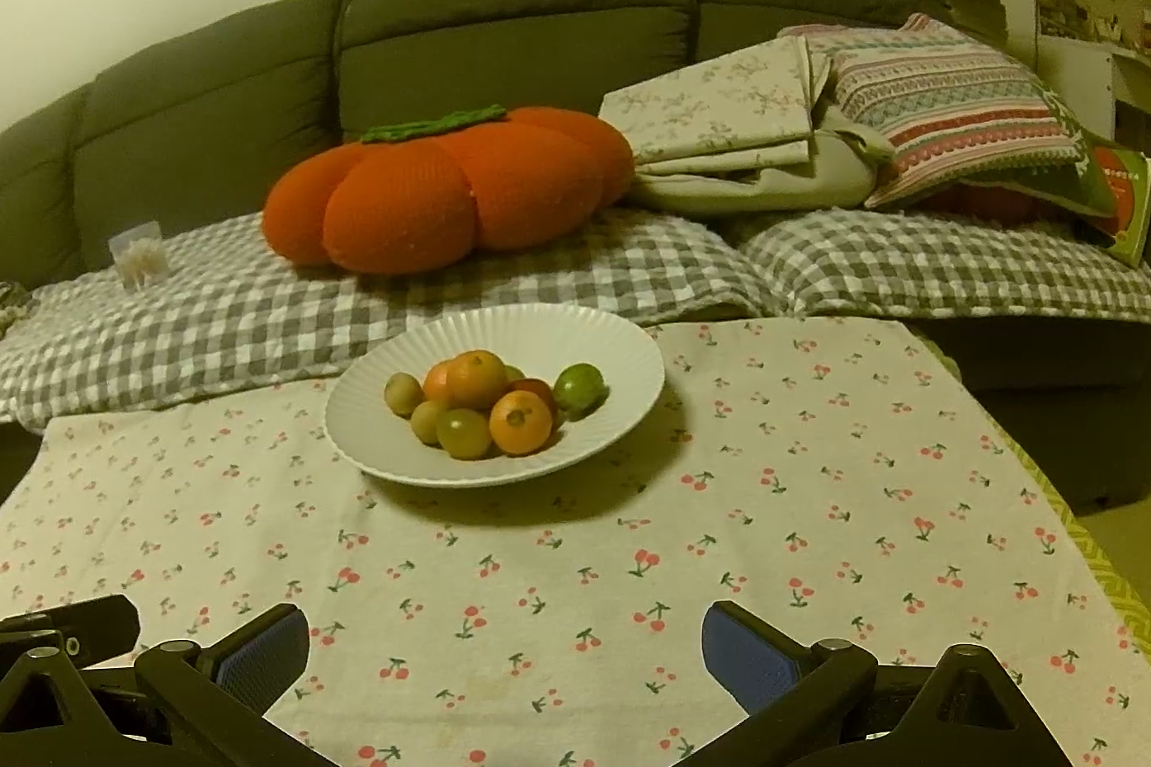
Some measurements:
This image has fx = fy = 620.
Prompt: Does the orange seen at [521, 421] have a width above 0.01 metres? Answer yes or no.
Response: Yes

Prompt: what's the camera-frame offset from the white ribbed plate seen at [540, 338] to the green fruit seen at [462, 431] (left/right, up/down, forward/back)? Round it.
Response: 0.05 metres to the left; 0.07 metres down; 0.09 metres back

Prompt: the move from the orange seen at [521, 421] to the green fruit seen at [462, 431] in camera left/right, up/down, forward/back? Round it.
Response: 0.03 metres to the left; 0.01 metres down; 0.01 metres forward

